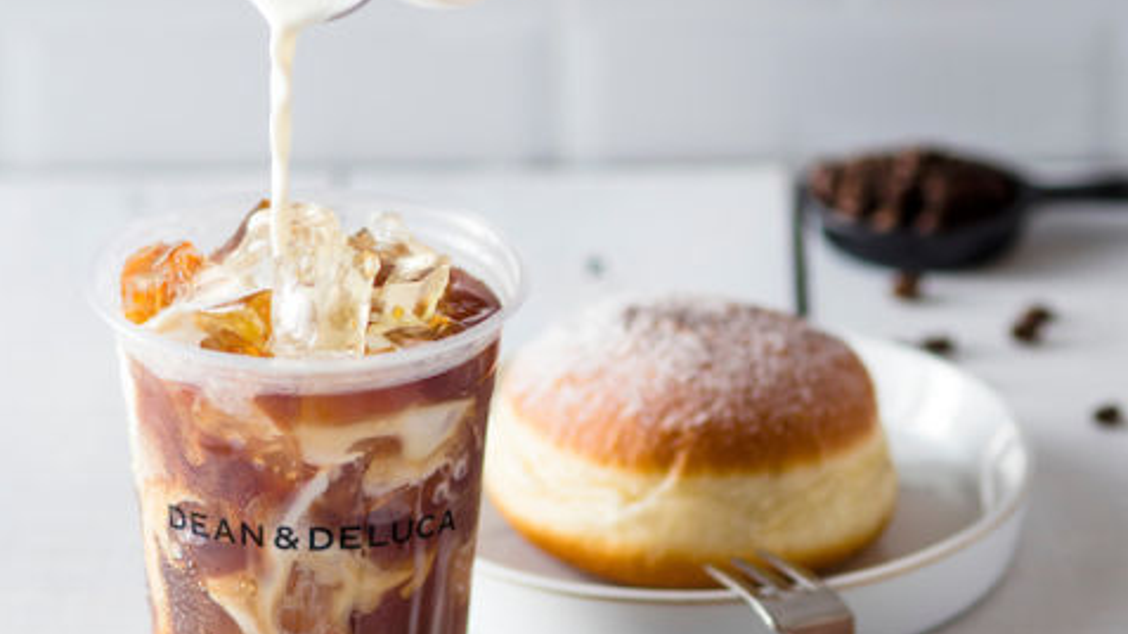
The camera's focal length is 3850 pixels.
Query: How far should the jaws open to grab the sugar-dusted brioche bun @ (686, 441)?
Result: 0.08 meters.
Query: Say the depth of the black measuring scoop @ (940, 204).
Result: 0.98 meters.
Query: Guess how far the sugar-dusted brioche bun @ (686, 441) is from the lens.
Result: 0.76 meters.
